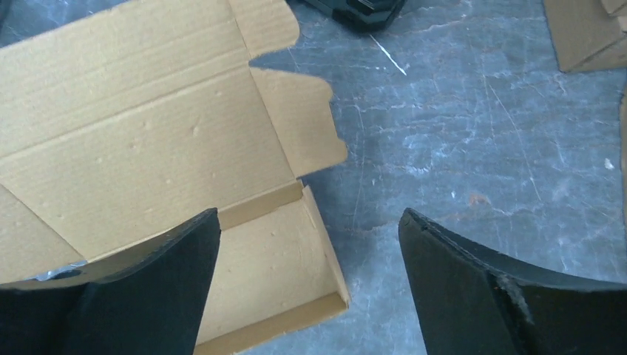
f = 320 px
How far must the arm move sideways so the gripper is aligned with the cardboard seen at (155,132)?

I'd say 3.5 in to the left.

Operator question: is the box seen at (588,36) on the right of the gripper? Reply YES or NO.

YES

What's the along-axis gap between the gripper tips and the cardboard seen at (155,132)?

Close to 2.2 in.

